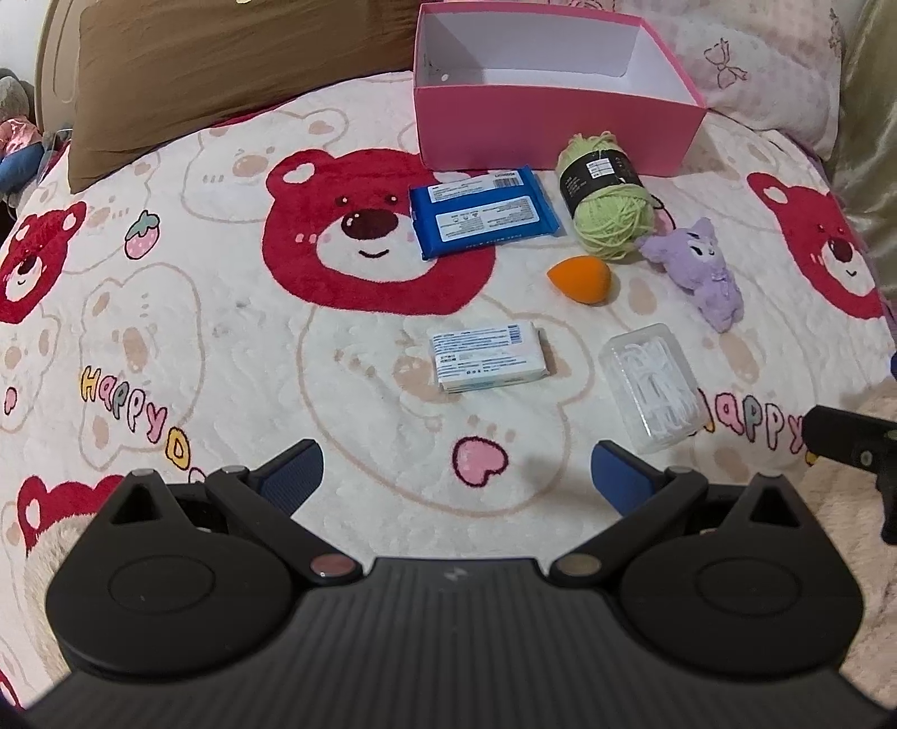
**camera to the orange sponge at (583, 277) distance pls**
About 32.6 cm.

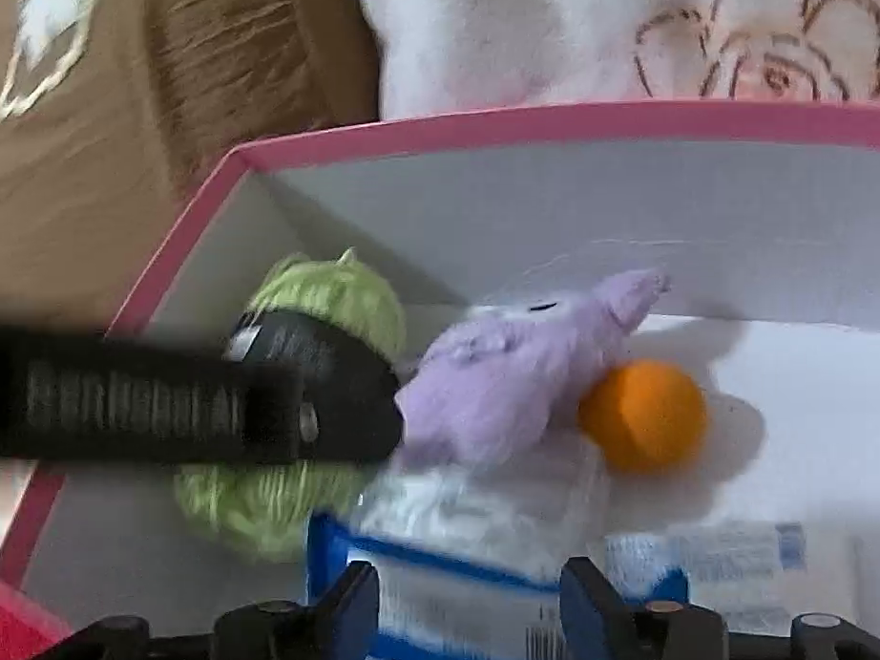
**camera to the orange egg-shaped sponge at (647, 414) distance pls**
About 22.6 cm.

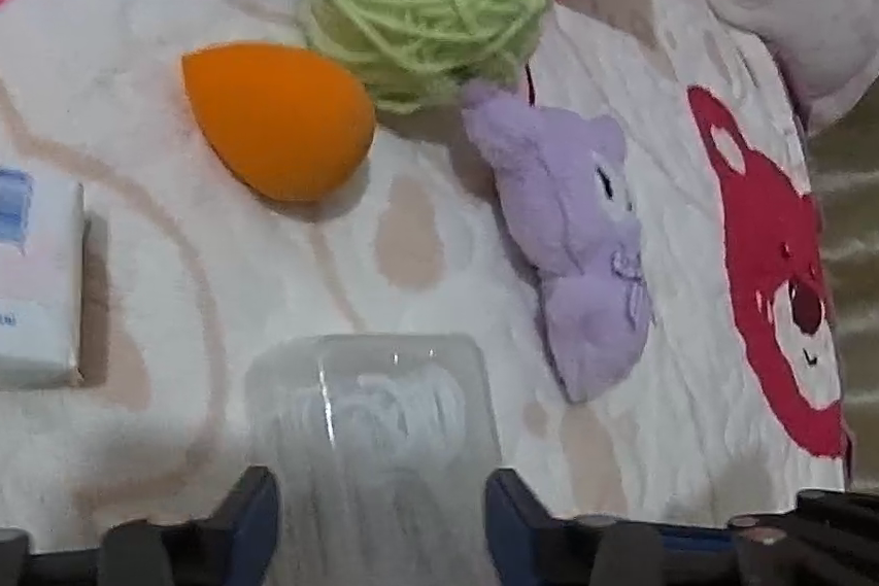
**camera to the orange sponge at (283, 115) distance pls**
About 18.6 cm.

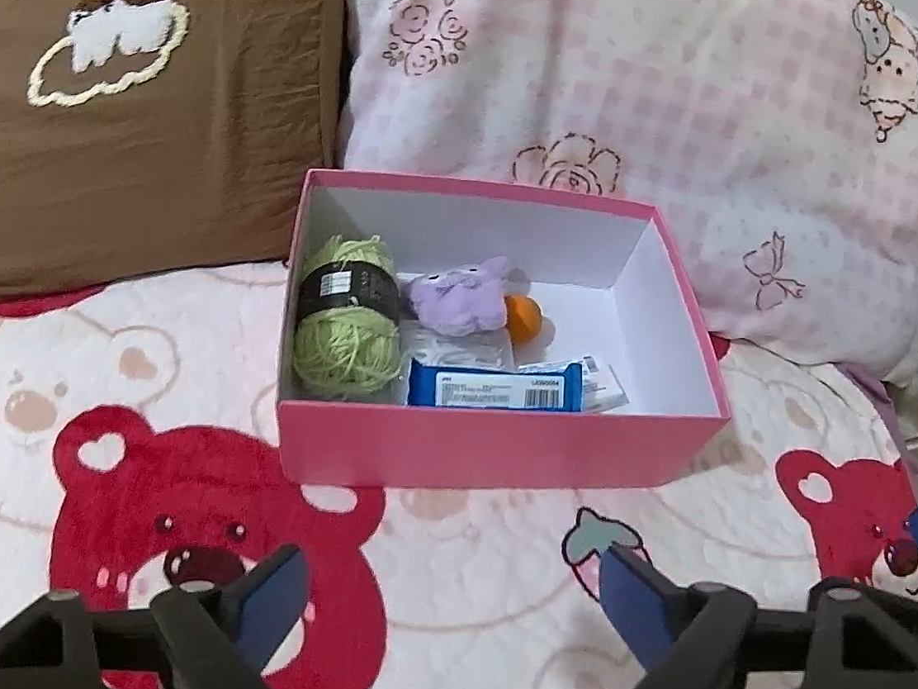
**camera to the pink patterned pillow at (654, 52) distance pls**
About 41.4 cm.

